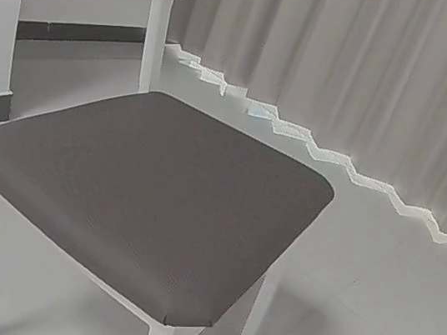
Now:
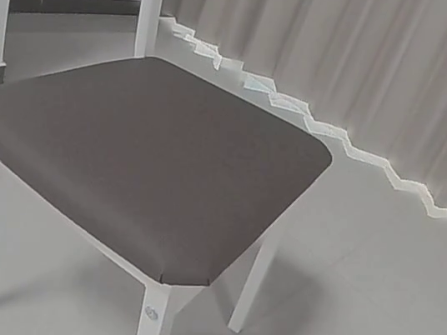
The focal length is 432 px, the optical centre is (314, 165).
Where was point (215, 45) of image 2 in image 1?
[220, 72]
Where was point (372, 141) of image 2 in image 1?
[376, 168]
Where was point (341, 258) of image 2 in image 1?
[345, 287]
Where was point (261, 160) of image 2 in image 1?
[264, 198]
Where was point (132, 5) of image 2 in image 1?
[137, 33]
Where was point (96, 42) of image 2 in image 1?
[102, 70]
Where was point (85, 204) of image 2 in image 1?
[90, 244]
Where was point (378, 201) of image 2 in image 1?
[381, 228]
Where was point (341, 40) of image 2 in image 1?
[344, 68]
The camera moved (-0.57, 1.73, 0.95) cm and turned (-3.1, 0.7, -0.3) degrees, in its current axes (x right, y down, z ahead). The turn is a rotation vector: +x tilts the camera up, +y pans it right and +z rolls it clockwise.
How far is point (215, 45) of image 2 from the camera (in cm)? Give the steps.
Same point in image 1: (220, 72)
Lens distortion: small
Corrected for the turn = (220, 72) rotated by (3.1, -0.7, 0.3) degrees = (214, 46)
Disparity in x = 214 − 215 = -1 px, too small to triangulate
Depth by eye ≈ 214.3 cm
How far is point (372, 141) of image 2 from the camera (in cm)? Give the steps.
Same point in image 1: (376, 168)
Lens distortion: small
Corrected for the turn = (376, 168) rotated by (3.1, -0.7, 0.3) degrees = (371, 145)
Disparity in y = 145 − 141 = 4 px, too small to triangulate
Depth by eye ≈ 178.6 cm
